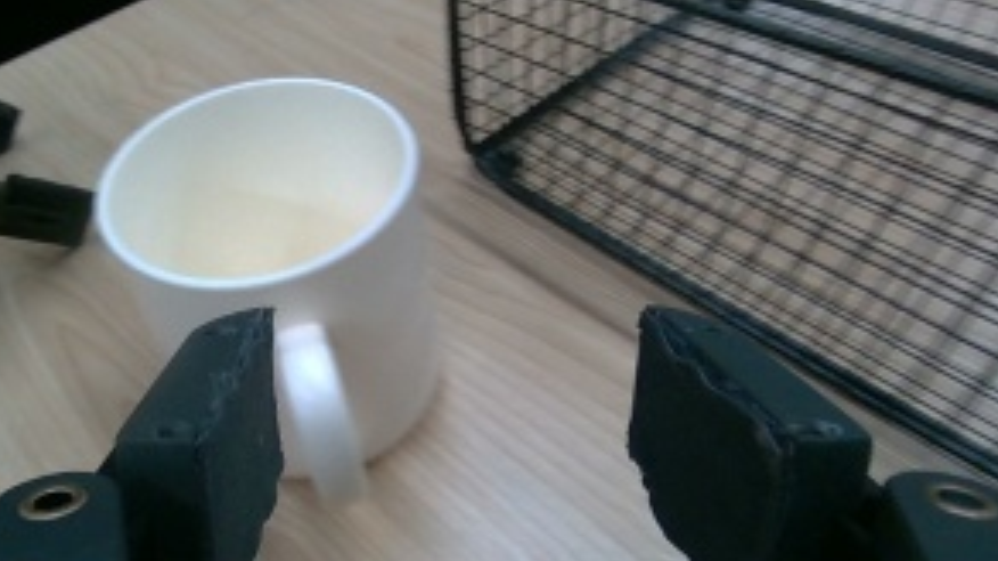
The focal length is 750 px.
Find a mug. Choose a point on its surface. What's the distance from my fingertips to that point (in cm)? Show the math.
Where the fingertips would meet: at (454, 361), depth ≈ 11.2 cm
Mug: at (271, 251), depth ≈ 24.2 cm
Forward = object depth - fingertip depth = 24.2 - 11.2 = 13.0 cm
Right of the fingertips ≈ -4.9 cm
Down from the fingertips ≈ -2.8 cm
Straight-line distance = √(forward² + right² + down²) = √(13.0² + (-4.9)² + (-2.8)²) = 14.2 cm
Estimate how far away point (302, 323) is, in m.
0.171
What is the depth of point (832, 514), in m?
0.069
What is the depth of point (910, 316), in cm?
24.4
